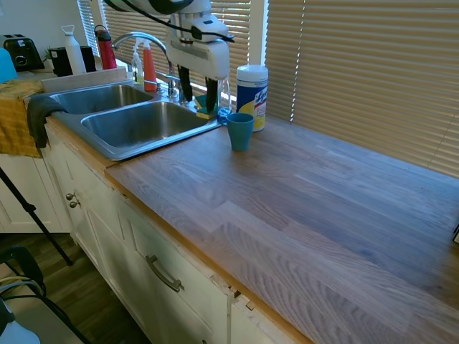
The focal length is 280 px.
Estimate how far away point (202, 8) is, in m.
0.560
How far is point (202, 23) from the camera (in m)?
0.558
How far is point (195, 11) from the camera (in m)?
0.556
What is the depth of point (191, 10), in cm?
55.3
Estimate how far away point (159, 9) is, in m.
0.490
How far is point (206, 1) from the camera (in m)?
0.561
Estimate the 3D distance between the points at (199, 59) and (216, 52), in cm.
6.1
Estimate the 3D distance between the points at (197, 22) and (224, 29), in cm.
5.4
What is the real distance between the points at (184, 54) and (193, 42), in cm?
5.3
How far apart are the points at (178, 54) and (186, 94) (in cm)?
10.2
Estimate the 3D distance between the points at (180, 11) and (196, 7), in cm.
3.4
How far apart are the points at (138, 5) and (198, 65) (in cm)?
16.7
